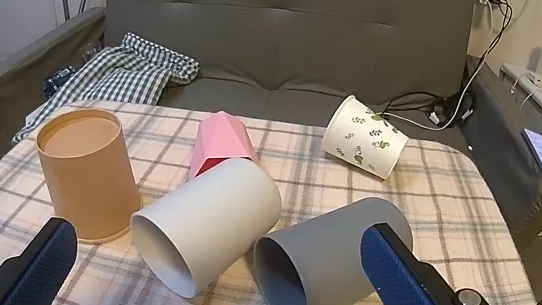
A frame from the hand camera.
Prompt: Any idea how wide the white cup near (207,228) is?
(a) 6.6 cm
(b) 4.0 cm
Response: a

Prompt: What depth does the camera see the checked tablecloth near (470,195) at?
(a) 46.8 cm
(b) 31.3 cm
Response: b

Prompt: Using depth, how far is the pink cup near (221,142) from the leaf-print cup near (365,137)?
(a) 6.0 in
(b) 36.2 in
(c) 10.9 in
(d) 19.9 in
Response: a

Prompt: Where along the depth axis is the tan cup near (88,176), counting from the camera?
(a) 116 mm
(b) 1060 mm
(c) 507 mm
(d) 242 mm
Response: d

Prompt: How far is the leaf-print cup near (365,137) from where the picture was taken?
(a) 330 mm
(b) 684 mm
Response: a

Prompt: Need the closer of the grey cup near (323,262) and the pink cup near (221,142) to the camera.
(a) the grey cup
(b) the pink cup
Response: a

